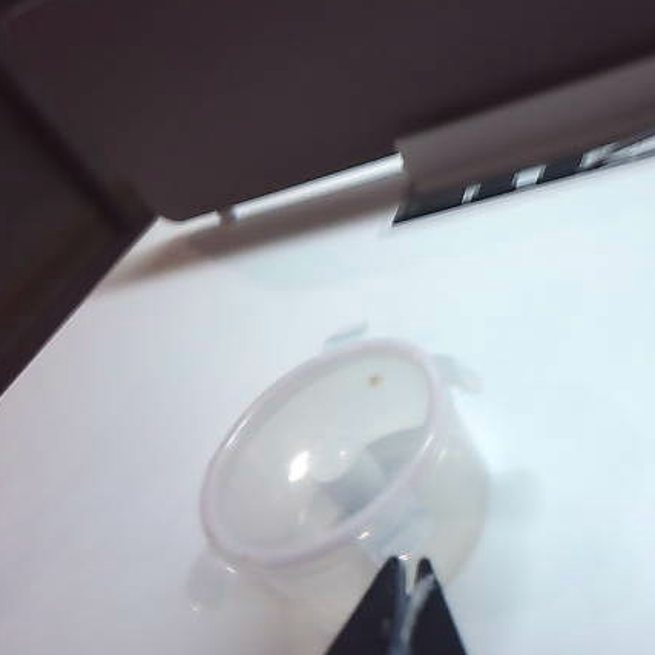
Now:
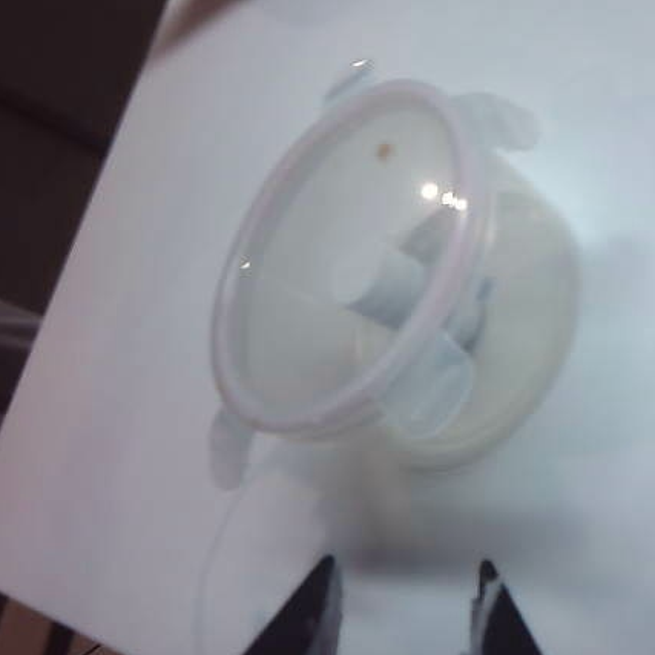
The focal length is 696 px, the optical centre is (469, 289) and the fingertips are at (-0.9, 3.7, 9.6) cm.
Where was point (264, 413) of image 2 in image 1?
[251, 550]
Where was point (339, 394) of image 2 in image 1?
[317, 541]
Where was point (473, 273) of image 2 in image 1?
[430, 470]
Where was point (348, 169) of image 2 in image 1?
[343, 387]
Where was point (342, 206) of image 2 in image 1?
[330, 413]
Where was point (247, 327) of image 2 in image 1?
[231, 489]
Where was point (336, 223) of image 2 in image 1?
[323, 424]
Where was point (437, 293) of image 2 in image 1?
[408, 476]
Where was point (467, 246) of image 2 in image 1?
[431, 450]
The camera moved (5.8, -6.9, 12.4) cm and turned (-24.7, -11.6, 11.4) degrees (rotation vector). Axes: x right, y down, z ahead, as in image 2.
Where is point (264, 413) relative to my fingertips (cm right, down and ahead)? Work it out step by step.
Match in image 1: (251, 550)
Lens distortion: small
Corrected for the turn = (251, 550) rotated by (24.7, 11.6, -11.4) degrees = (430, 256)
Parallax in x = 430 − 264 = 166 px
Pixels from centre = 430 − 469 = -39 px
Depth = (focal length × move right − pixels from centre × move ahead) ÷ parallax = (696 × 5.8 − (-39) × 12.4) ÷ 166 = (4036.8 − (-483.6)) ÷ 166 = 4520.4 ÷ 166 = 27.2 cm
Right of the camera = (x − centre x) × depth ÷ focal length = (264 − 469) × 27.2 ÷ 696 = -8.0 cm
Down from the camera = (y − centre y) × depth ÷ focal length = (413 − 289) × 27.2 ÷ 696 = 4.8 cm
From the fingertips = (right, down, depth) − fingertips = (-8.0, 4.8, 27.2) − (-0.9, 3.7, 9.6) = (-7.1, 1.1, 17.6) cm
Would the fingertips close on that exact spot? no
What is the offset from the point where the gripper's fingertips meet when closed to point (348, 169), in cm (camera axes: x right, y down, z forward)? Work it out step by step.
Match in image 1: (343, 387)
Lens distortion: small
Corrected for the turn = (343, 387) rotated by (24.7, 11.6, -11.4) degrees = (476, 92)
Parallax in x = 476 − 348 = 128 px
Pixels from centre = 476 − 469 = 7 px
Depth = (focal length × move right − pixels from centre × move ahead) ÷ parallax = (696 × 5.8 − 7 × 12.4) ÷ 128 = (4036.8 − 86.8) ÷ 128 = 3950 ÷ 128 = 30.9 cm
Right of the camera = (x − centre x) × depth ÷ focal length = (348 − 469) × 30.9 ÷ 696 = -5.4 cm
Down from the camera = (y − centre y) × depth ÷ focal length = (169 − 289) × 30.9 ÷ 696 = -5.3 cm
From the fingertips = (right, down, depth) − fingertips = (-5.4, -5.3, 30.9) − (-0.9, 3.7, 9.6) = (-4.5, -9.0, 21.3) cm
Would the fingertips close on that exact spot? no
